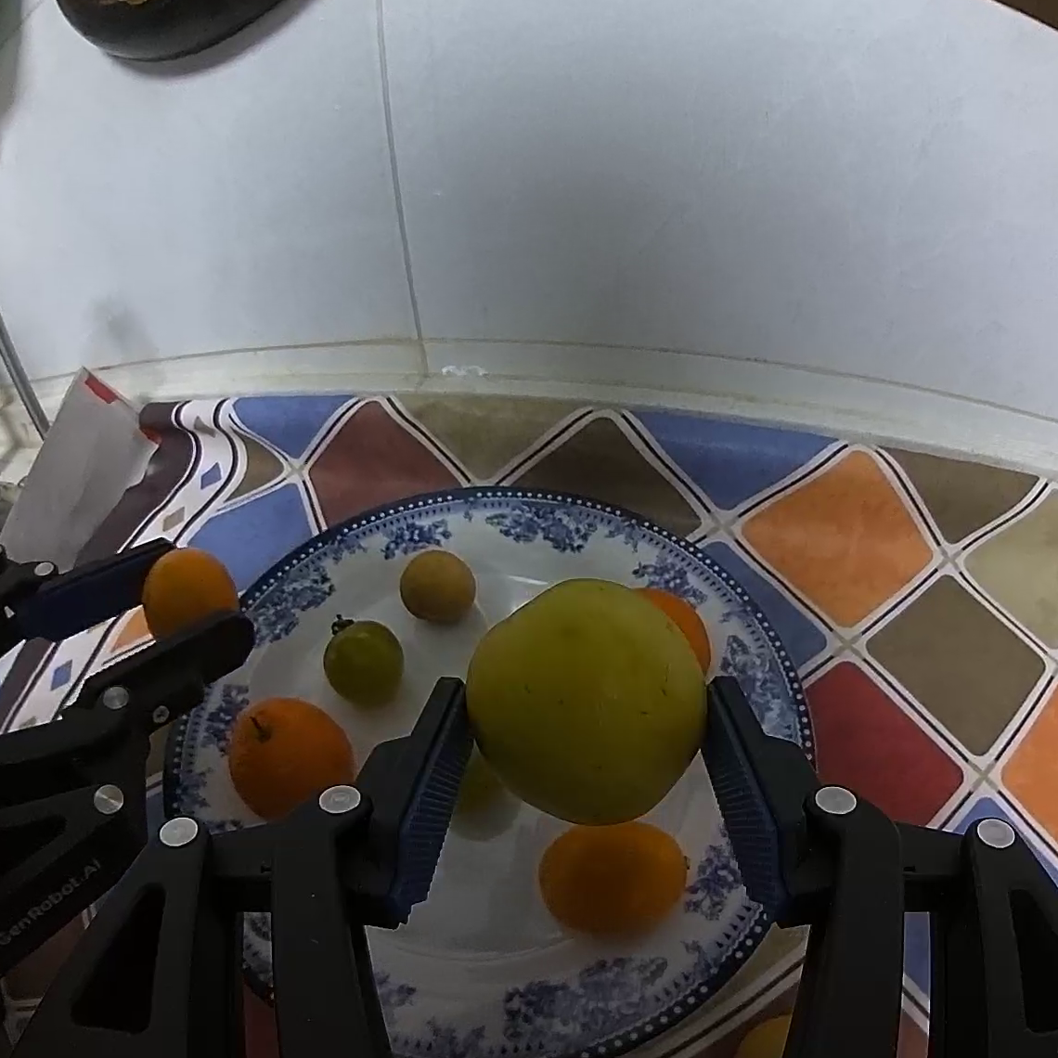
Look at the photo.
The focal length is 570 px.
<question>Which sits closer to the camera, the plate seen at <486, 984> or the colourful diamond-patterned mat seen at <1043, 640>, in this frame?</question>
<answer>the plate</answer>
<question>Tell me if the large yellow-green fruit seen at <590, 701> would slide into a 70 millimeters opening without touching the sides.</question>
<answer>yes</answer>
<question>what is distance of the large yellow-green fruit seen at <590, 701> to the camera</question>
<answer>92 millimeters</answer>
